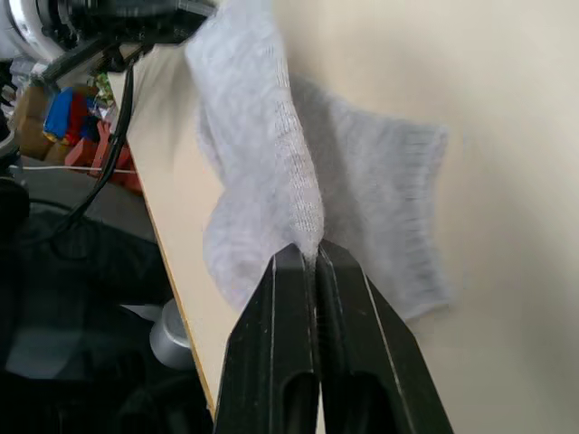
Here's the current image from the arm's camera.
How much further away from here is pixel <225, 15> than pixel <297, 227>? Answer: Roughly 0.069 m.
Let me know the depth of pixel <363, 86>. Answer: Roughly 0.169 m.
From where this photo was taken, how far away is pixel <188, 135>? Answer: Roughly 0.268 m.
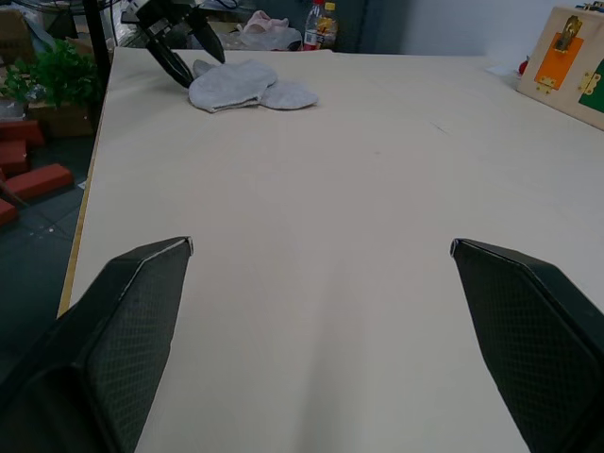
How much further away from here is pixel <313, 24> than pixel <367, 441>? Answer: Roughly 0.928 m.
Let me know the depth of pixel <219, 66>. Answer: Roughly 0.514 m.
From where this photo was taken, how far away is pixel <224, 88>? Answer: Roughly 0.483 m.
